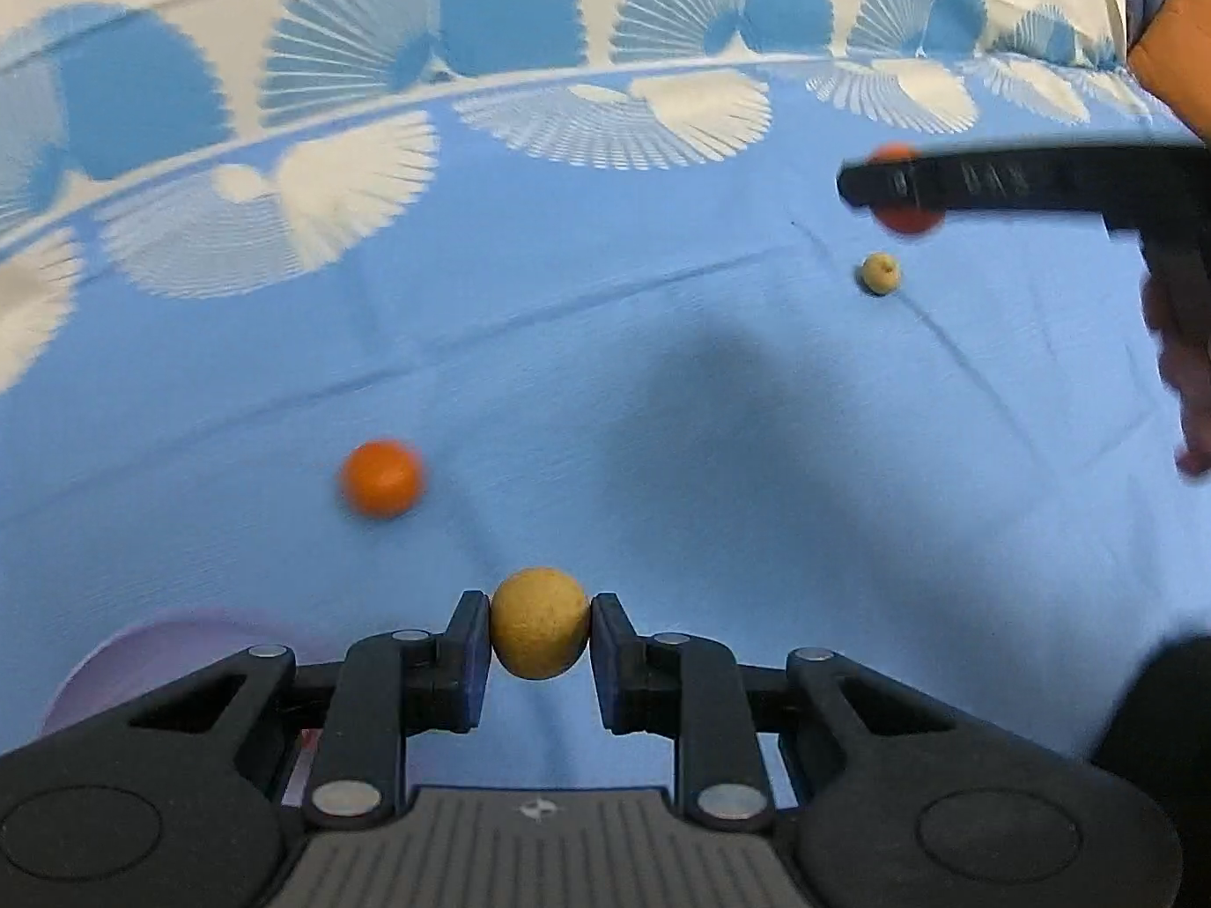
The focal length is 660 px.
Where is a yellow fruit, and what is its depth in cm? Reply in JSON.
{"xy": [541, 606], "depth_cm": 13.3}
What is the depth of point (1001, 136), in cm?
50.1
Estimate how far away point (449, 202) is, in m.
0.42
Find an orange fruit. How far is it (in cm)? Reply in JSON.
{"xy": [384, 475], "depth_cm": 28.8}
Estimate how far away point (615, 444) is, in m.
0.32
